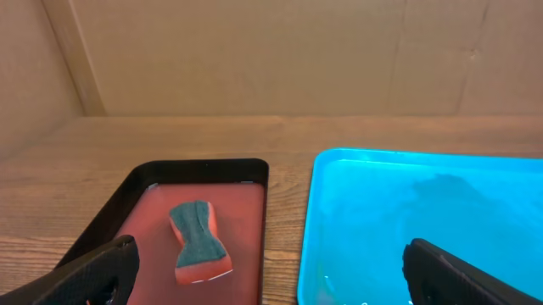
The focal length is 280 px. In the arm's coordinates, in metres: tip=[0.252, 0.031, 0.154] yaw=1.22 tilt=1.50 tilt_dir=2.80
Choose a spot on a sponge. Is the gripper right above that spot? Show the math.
Sponge: pixel (204, 261)
Going straight down, the gripper lands: below the image
Error right in the image: about -0.067 m
Error up in the image: about 0.105 m
Image right, in the arm's axes = (cos(yaw), sin(yaw)) = (cos(1.22), sin(1.22)) = (0.344, 0.939)
Image up, in the arm's axes = (-sin(yaw), cos(yaw)) = (-0.939, 0.344)
Move = error right * image right + error up * image up = -0.067 * (0.344, 0.939) + 0.105 * (-0.939, 0.344) = (-0.122, -0.027) m
New position = tip + move = (0.252, 0.031) + (-0.122, -0.027) = (0.130, 0.004) m
Distance to move = sqrt((-0.122)^2 + (-0.027)^2) = 0.125 m
Lined up (within 0.02 m)? 0.125 >= 0.02, so no
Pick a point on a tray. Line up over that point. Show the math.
Tray: pixel (391, 197)
Going straight down, the gripper lands: below the image
Error right in the image: about 0.149 m
Error up in the image: about 0.215 m
Image right, in the arm's axes = (cos(yaw), sin(yaw)) = (cos(1.22), sin(1.22)) = (0.344, 0.939)
Image up, in the arm's axes = (-sin(yaw), cos(yaw)) = (-0.939, 0.344)
Move = error right * image right + error up * image up = 0.149 * (0.344, 0.939) + 0.215 * (-0.939, 0.344) = (-0.151, 0.214) m
New position = tip + move = (0.252, 0.031) + (-0.151, 0.214) = (0.101, 0.245) m
Distance to move = sqrt((-0.151)^2 + 0.214^2) = 0.262 m
Already lined up (within 0.02 m)? 0.262 >= 0.02, so no
